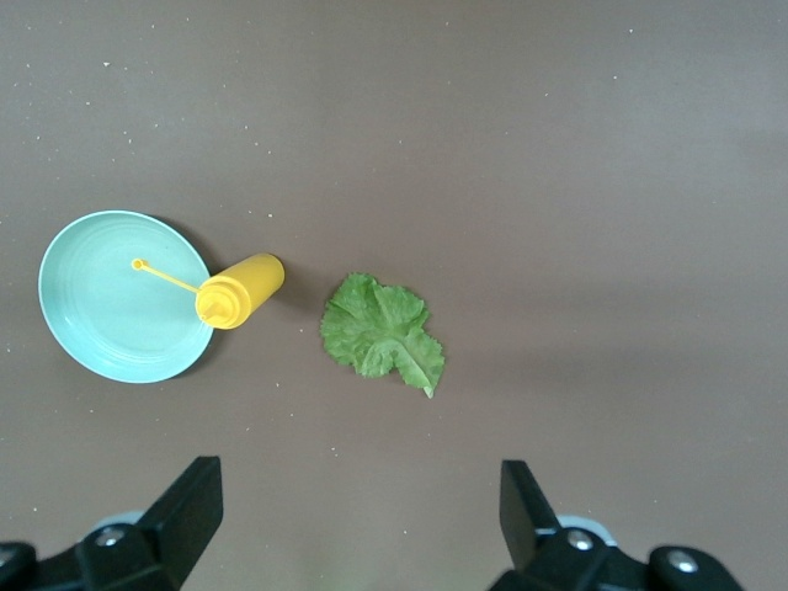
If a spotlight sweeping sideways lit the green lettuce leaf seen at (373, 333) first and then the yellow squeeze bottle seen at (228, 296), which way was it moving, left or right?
Left.
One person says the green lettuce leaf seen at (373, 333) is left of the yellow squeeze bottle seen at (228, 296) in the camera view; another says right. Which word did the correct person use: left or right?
Right.
